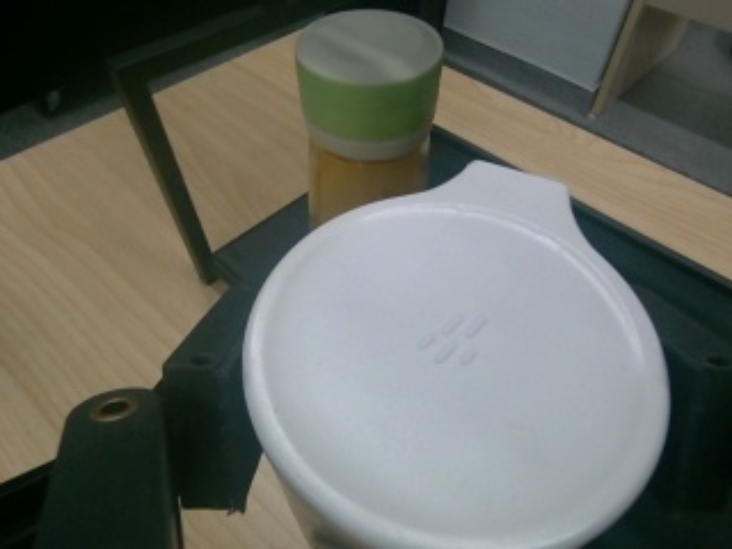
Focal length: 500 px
[request] Camera distance of the white-lidded jar @ (456, 353)?
[reply] 7.3 centimetres.
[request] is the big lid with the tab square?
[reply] no, it's round
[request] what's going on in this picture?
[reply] a container with a round white lid and a smaller one with a green band sit close together by dark gripper parts, over a light wood surface.
[request] Is the spot at (511, 367) further back in the scene than the spot at (627, 30)?
[reply] No.
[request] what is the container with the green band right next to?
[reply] the white-lidded container
